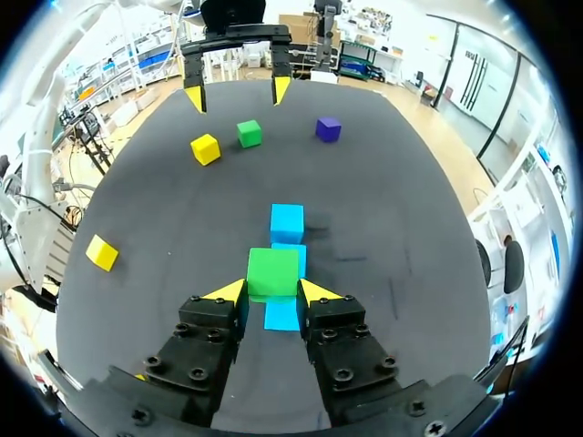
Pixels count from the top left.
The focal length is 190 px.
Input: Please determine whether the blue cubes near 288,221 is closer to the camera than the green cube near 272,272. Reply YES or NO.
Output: NO.
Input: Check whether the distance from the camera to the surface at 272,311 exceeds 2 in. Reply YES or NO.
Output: YES.
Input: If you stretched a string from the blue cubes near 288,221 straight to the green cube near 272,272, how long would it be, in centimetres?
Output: Approx. 8.2 cm.
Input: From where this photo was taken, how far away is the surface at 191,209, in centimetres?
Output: Approx. 21.7 cm.
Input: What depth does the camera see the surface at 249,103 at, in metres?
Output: Approx. 0.375 m.
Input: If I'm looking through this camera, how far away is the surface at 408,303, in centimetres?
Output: Approx. 15.5 cm.
